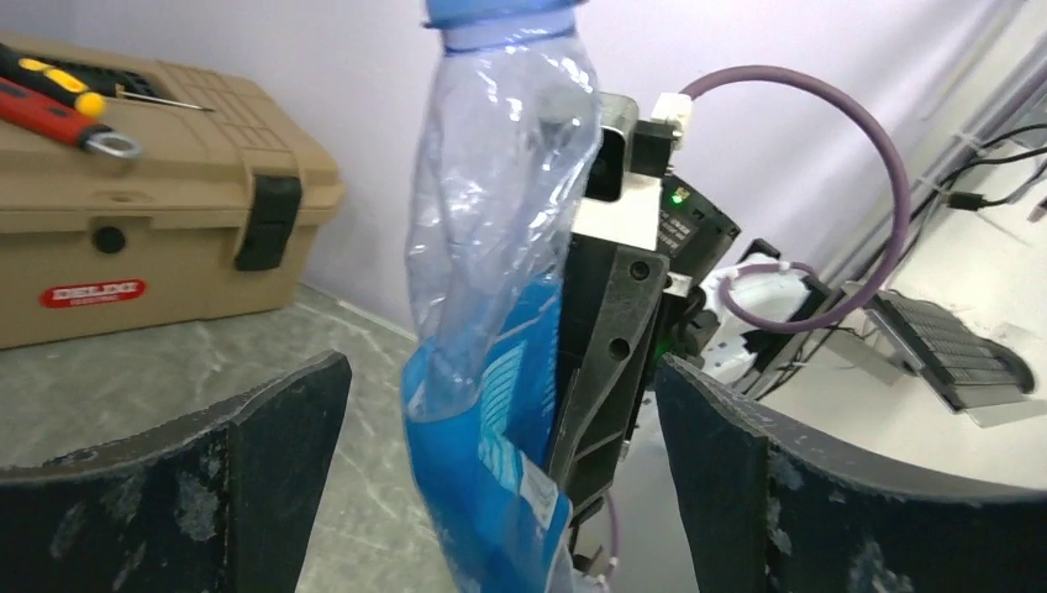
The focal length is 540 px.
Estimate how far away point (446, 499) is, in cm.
11.0
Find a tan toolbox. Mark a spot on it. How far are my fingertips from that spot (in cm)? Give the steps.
Where the fingertips would meet: pixel (500, 362), depth ≈ 14.9 cm
Tan toolbox: pixel (164, 237), depth ≈ 48.2 cm
Forward = object depth − fingertip depth = 48.2 − 14.9 = 33.3 cm
Right of the fingertips ≈ -32.0 cm
Down from the fingertips ≈ -7.4 cm
Distance = √(forward² + right² + down²) = √(33.3² + (-32.0)² + (-7.4)²) = 46.8 cm
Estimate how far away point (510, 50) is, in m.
0.104
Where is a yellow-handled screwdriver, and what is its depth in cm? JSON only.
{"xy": [31, 73], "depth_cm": 40.0}
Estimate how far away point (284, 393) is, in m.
0.111
